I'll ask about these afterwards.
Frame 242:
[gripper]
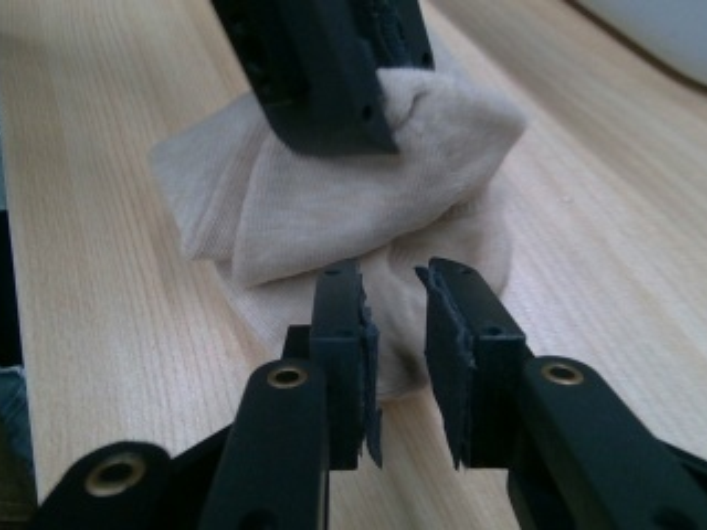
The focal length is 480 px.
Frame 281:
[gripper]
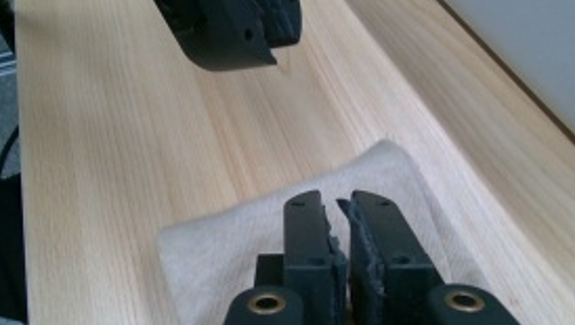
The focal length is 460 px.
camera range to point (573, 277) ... 0.155 metres
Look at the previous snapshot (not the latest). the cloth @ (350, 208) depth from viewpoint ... 0.102 metres
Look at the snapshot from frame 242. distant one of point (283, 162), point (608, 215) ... point (608, 215)
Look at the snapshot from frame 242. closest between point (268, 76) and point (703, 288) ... point (268, 76)
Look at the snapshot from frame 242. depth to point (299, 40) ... 0.077 metres
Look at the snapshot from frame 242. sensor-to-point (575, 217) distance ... 0.141 metres
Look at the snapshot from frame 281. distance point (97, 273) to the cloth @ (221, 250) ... 0.049 metres
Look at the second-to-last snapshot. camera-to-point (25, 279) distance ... 0.144 metres
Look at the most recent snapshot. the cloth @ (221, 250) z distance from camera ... 0.158 metres
